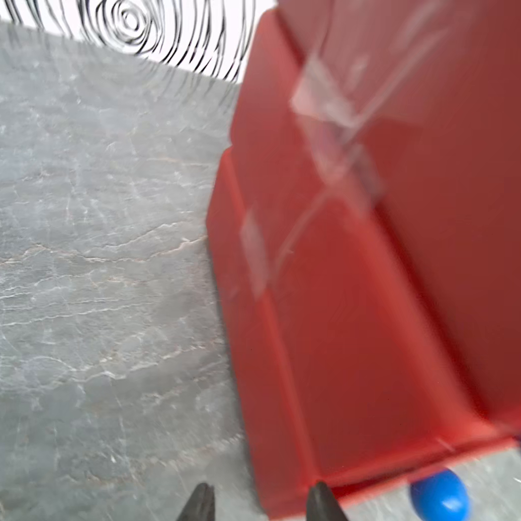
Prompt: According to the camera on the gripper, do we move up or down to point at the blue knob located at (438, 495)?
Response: down

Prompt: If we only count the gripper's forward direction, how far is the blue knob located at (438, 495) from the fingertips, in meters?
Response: 0.055 m

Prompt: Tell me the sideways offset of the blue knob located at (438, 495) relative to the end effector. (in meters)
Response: 0.096 m right

